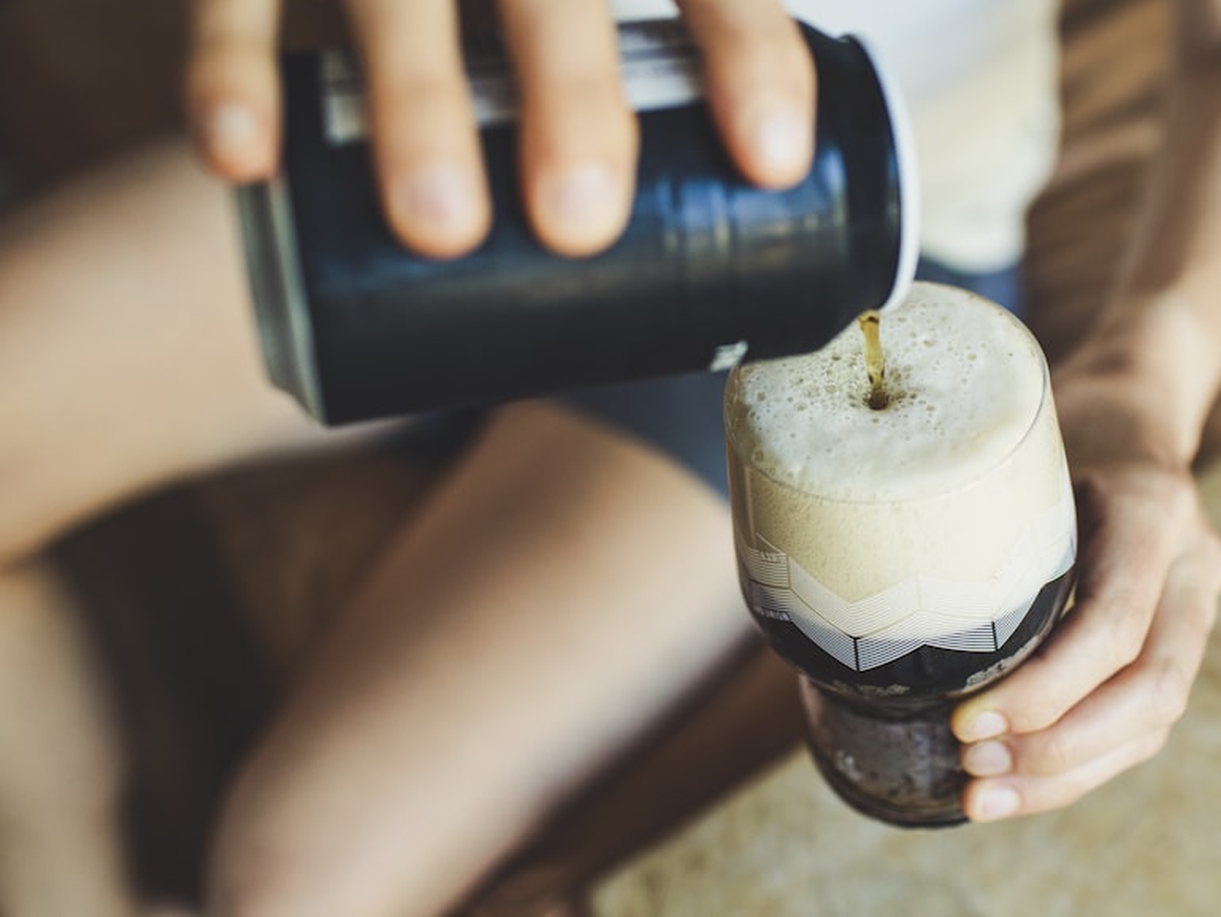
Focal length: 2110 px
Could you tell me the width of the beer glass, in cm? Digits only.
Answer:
7.3
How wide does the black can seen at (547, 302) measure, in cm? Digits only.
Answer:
6.4
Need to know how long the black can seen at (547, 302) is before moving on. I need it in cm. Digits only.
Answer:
12.3
